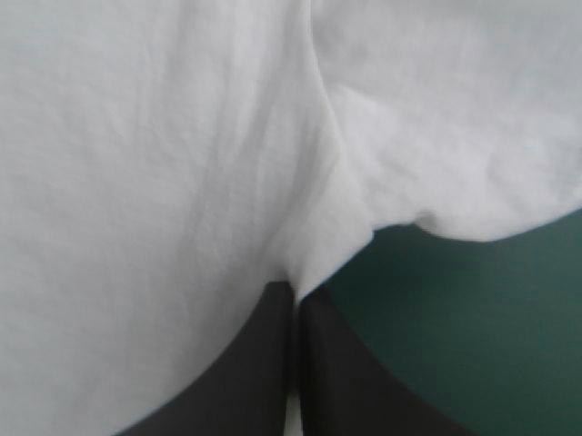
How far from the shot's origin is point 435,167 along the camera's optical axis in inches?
4.96

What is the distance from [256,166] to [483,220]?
6.6cm

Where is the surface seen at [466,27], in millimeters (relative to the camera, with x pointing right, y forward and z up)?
(48, 124, 46)

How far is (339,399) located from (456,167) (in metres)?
0.080

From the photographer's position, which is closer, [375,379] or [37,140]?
[375,379]

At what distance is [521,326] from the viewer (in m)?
0.141

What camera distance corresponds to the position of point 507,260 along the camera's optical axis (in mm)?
138

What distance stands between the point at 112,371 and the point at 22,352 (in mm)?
31

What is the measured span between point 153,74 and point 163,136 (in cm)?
1.8

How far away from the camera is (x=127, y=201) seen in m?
0.140

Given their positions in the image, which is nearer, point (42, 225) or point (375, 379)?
point (375, 379)

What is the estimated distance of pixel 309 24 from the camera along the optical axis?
12.6 cm

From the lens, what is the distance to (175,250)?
0.470 feet

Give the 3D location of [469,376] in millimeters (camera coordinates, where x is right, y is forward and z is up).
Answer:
(57, 145, -57)

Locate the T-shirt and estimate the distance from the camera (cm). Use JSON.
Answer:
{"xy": [165, 182], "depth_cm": 13.9}

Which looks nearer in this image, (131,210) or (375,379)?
(375,379)

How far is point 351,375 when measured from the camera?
0.077m

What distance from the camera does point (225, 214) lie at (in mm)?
138
